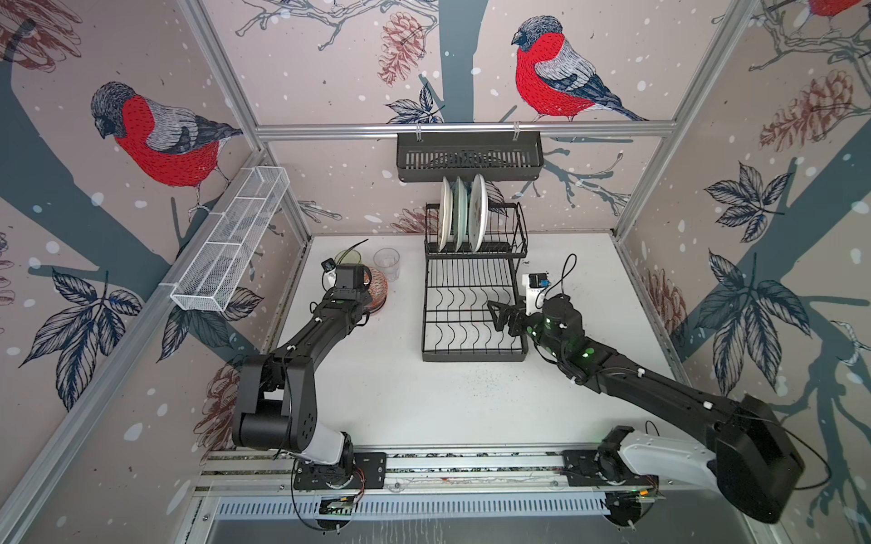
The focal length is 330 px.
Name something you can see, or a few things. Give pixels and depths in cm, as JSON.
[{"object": "pale green plate", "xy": [460, 202], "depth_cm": 78.0}, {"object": "horizontal aluminium frame bar", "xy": [262, 130], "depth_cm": 94.4}]
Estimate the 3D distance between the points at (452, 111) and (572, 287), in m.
0.66
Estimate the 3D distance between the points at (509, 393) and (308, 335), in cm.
55.3
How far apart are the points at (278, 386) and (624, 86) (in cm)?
105.6
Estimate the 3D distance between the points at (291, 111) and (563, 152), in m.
0.81
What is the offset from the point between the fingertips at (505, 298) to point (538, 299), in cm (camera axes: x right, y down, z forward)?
4.4, -1.4, -13.2
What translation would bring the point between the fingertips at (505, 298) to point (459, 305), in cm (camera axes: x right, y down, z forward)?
-10.7, 4.1, 19.1
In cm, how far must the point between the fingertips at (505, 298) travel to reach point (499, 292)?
22.3
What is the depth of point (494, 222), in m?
1.19
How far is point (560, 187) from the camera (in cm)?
114.2
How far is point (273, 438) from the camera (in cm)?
43.7
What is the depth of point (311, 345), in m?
0.52
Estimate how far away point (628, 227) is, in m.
1.22
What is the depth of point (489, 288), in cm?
104.8
